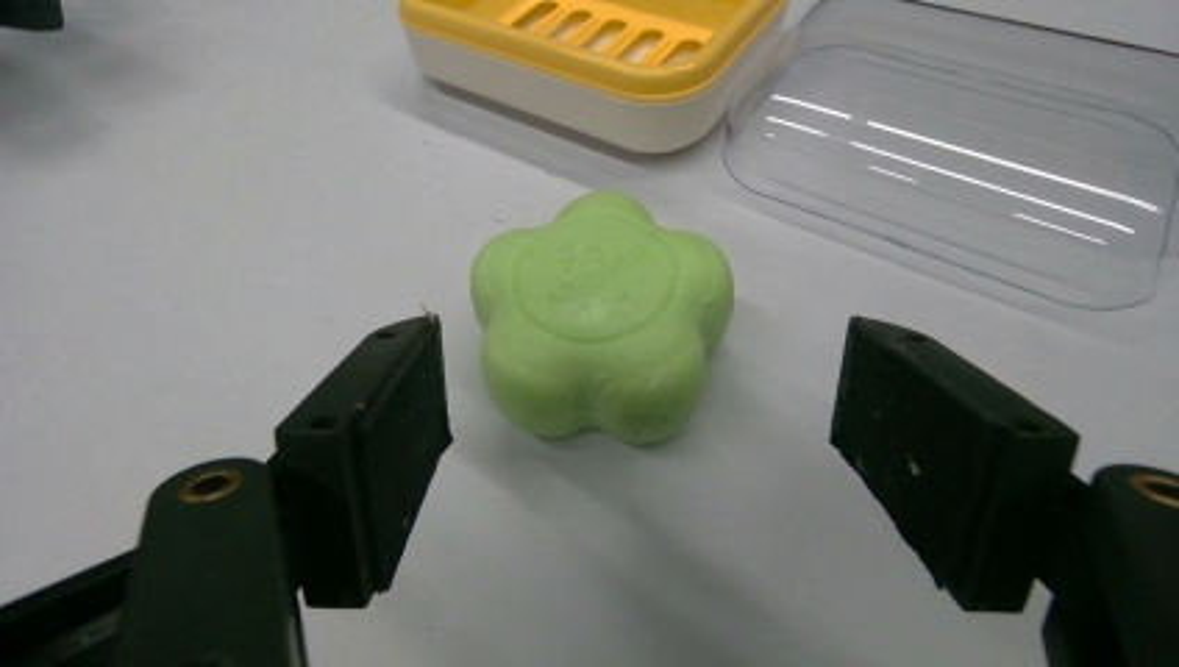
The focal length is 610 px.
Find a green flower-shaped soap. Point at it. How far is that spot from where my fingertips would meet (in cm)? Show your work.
Where the fingertips would meet: at (636, 368), depth ≈ 11.2 cm
Green flower-shaped soap: at (599, 287), depth ≈ 13.6 cm
Ahead = object depth - fingertip depth = 13.6 - 11.2 = 2.4 cm
Right of the fingertips ≈ -0.6 cm
Down from the fingertips ≈ -1.7 cm
Straight-line distance = √(ahead² + right² + down²) = √(2.4² + (-0.6)² + (-1.7)²) = 3.0 cm
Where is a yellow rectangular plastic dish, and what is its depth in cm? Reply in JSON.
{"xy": [632, 70], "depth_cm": 18.3}
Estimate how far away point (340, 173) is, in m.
0.221
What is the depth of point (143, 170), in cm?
23.2
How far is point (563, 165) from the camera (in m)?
0.214
